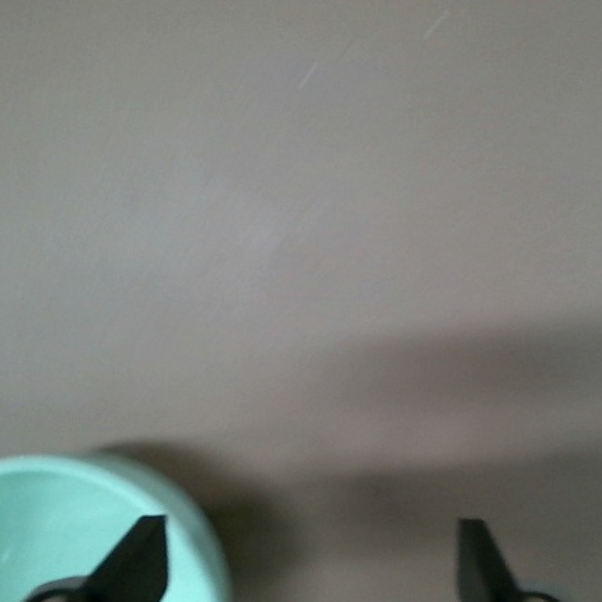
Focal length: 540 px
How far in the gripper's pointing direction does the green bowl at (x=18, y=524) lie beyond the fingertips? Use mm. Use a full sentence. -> The forward offset of the green bowl at (x=18, y=524) from the gripper's fingertips along the gripper's axis is 69 millimetres.
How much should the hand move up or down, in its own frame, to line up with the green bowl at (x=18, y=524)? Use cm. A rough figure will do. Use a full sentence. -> The up/down move of the end effector in its own frame that lines it up with the green bowl at (x=18, y=524) is 3 centimetres down.
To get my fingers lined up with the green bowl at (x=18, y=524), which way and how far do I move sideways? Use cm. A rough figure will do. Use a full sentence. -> The left-right offset of the green bowl at (x=18, y=524) with respect to the end effector is 13 centimetres left.
